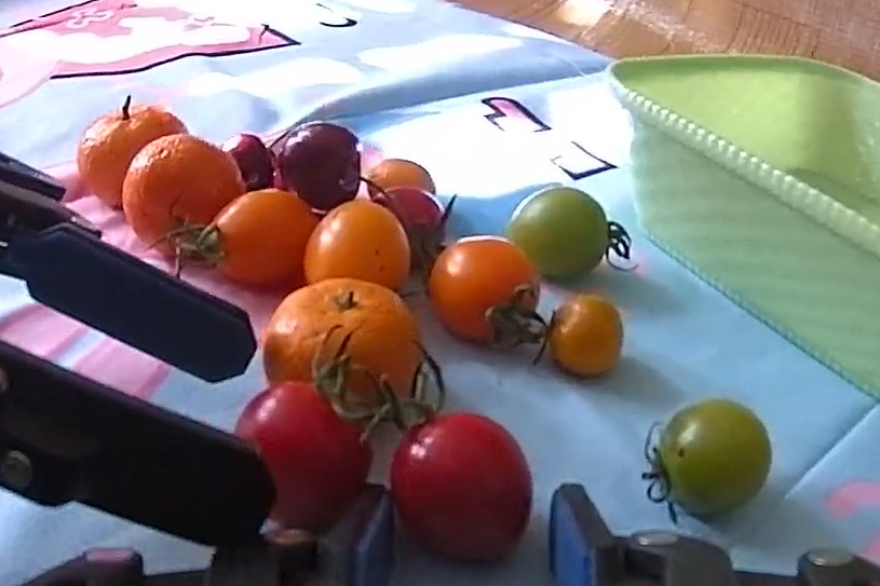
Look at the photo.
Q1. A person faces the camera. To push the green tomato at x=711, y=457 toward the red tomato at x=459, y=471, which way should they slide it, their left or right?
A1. right

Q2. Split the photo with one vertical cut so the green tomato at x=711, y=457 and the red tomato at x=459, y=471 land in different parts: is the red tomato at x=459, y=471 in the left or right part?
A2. left

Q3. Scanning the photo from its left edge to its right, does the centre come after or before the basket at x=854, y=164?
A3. before

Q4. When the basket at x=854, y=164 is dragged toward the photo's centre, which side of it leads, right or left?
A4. left

